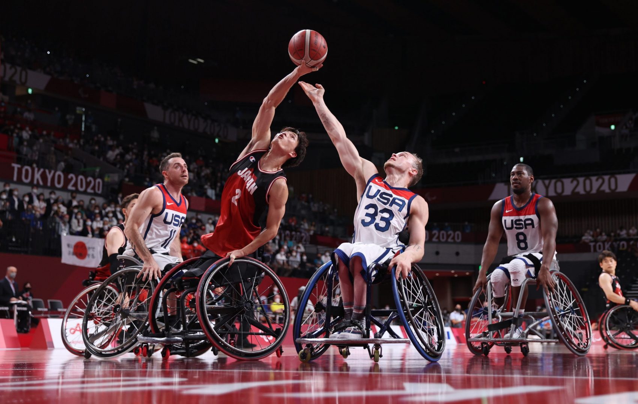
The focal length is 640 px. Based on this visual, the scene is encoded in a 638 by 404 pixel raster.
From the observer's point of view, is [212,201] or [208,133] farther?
[208,133]

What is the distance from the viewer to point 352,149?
483 cm

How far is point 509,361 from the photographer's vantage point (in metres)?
4.85

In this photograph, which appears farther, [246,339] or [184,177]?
[184,177]

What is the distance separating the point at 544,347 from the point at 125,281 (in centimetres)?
749

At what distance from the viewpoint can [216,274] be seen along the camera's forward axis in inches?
178

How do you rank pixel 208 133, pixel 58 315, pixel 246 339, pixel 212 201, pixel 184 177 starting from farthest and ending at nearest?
1. pixel 208 133
2. pixel 212 201
3. pixel 58 315
4. pixel 184 177
5. pixel 246 339

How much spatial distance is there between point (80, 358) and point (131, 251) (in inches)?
40.8

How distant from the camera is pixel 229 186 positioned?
15.7 ft

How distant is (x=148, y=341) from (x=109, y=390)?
191cm

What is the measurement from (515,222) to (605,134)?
24165mm

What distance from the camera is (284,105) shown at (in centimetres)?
3003

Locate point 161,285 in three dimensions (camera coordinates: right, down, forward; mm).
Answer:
(-1092, 579, 4453)

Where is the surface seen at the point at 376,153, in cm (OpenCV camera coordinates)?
(264, -222, 2930)

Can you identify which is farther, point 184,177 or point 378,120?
point 378,120

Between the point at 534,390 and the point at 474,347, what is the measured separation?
3.65 metres

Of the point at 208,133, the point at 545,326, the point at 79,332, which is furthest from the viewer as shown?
the point at 208,133

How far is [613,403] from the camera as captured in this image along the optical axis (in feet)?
6.90

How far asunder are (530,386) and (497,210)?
3672mm

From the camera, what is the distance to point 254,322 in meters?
4.38

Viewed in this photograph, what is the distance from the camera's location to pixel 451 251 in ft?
90.9

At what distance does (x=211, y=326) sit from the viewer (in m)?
4.08

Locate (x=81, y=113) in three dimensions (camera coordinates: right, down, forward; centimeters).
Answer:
(-907, -338, 2444)
